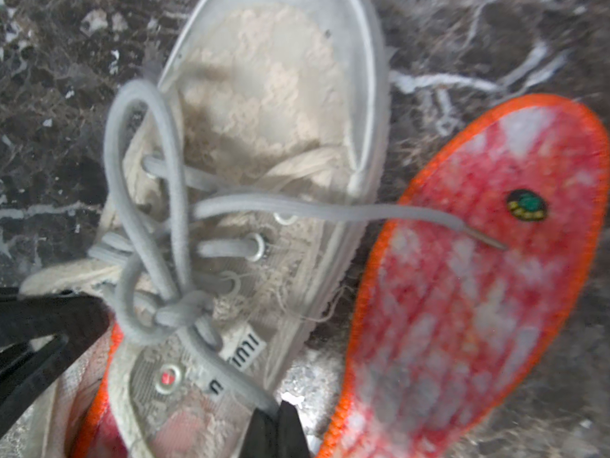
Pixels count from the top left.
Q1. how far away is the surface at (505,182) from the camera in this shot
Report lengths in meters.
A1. 0.15 meters.

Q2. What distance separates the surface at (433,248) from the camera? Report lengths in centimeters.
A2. 14 centimeters.

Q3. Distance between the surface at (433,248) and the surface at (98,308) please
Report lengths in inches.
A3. 5 inches.

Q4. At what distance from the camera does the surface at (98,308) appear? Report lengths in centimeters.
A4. 11 centimeters.

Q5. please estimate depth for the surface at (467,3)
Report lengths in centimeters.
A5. 16 centimeters.

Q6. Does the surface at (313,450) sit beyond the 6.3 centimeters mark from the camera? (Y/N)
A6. Y.

